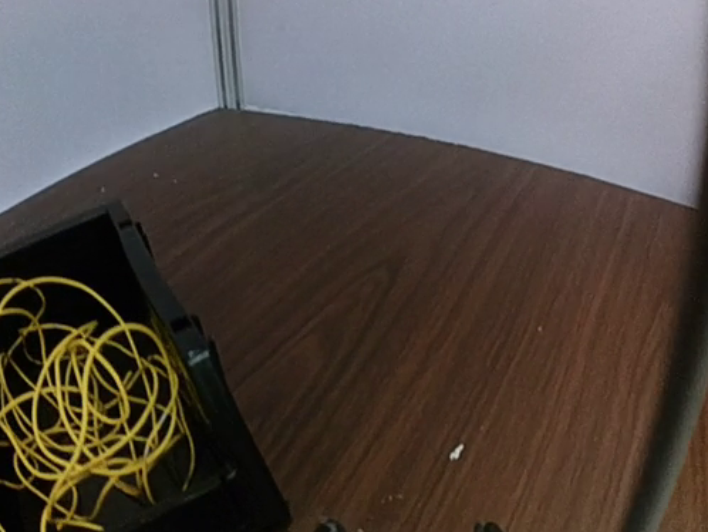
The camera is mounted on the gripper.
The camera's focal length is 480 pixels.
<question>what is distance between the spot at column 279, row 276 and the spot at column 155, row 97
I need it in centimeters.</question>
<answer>44.9 cm</answer>
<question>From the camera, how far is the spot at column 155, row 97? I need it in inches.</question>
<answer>24.0 in</answer>
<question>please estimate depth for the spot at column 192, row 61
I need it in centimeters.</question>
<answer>64.5 cm</answer>
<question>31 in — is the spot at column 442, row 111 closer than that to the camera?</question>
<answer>Yes</answer>
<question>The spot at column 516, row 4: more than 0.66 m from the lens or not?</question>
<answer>No</answer>
